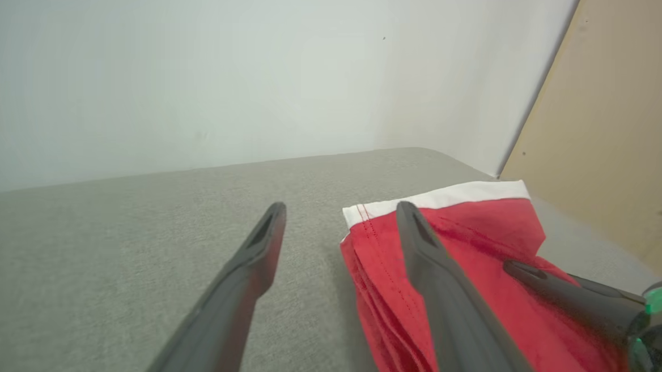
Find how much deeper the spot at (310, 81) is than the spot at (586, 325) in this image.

Looks like 42.0 centimeters.

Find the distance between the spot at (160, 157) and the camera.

It's about 48.1 centimeters away.

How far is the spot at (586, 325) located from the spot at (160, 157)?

I get 57.6 centimeters.

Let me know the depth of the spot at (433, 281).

About 7.4 centimeters from the camera.

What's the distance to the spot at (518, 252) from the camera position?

The camera is 19.9 centimeters from the spot at (518, 252).

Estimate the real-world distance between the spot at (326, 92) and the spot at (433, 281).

Just about 58.4 centimeters.

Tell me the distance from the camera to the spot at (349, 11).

Approximately 56.1 centimeters.

